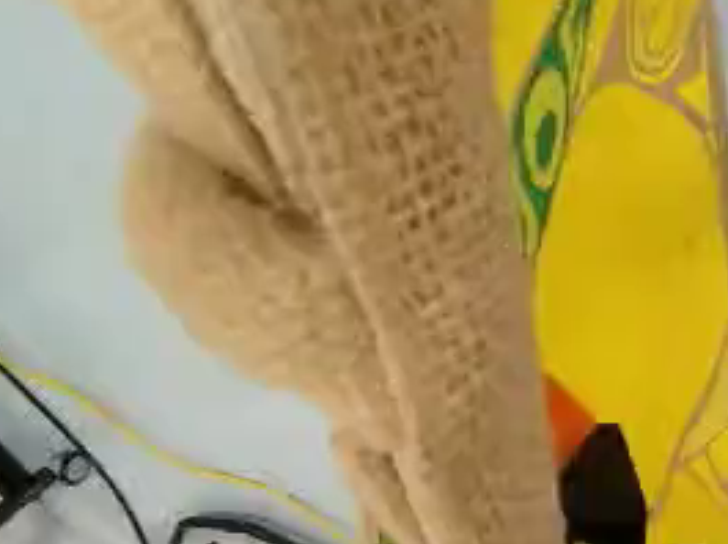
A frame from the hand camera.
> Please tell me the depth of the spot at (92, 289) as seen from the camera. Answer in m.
1.24
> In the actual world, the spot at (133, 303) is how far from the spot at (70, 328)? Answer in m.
0.16
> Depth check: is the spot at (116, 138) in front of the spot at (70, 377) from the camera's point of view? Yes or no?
yes
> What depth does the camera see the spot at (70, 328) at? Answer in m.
1.31
